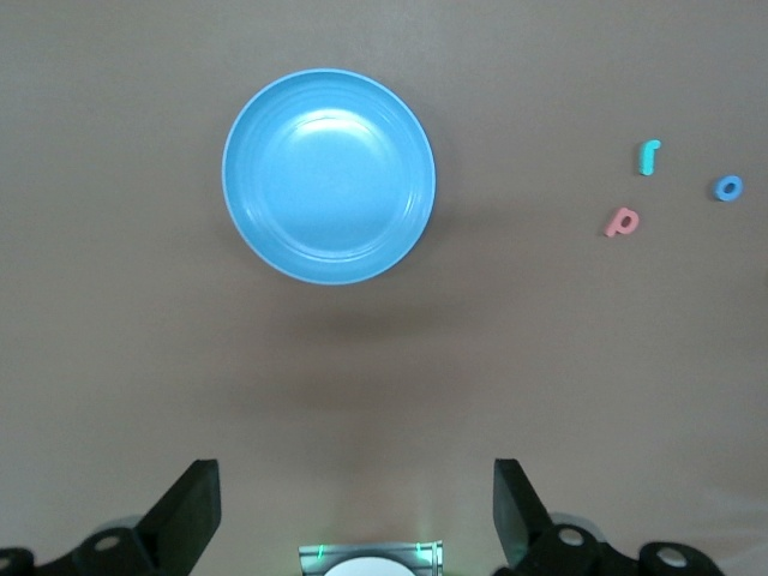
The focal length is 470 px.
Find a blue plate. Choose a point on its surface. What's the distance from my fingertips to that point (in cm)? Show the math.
Where the fingertips would meet: at (358, 469), depth ≈ 16.4 cm
Blue plate: at (329, 162), depth ≈ 44.4 cm
Forward = object depth − fingertip depth = 44.4 − 16.4 = 28.0 cm
Right of the fingertips ≈ -4.5 cm
Down from the fingertips ≈ -18.7 cm
Straight-line distance = √(forward² + right² + down²) = √(28.0² + (-4.5)² + (-18.7)²) = 34.0 cm
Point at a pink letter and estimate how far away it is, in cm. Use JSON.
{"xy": [625, 221], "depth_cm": 47.6}
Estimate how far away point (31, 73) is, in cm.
41.8
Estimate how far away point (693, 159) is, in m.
0.457
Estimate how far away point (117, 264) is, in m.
0.481
